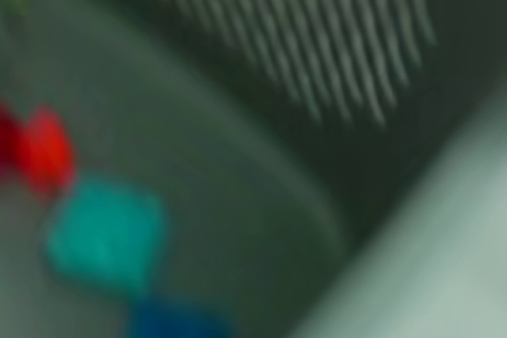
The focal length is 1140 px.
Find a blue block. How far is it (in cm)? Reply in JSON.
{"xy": [106, 240], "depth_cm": 36.1}
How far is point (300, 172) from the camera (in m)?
0.391
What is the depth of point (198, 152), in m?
0.387
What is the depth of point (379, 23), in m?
0.340
